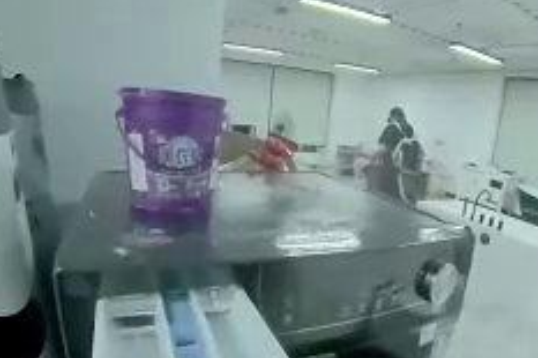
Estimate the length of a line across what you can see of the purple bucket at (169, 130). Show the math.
Actual size ≈ 13.7 cm
Opposite edges: (127, 150), (216, 165)
Size in pixels = sqrt((216 - 127)^2 + (165 - 150)^2) = 90 px
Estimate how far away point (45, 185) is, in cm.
129.9
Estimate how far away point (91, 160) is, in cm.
159.3
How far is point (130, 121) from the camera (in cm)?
48.3
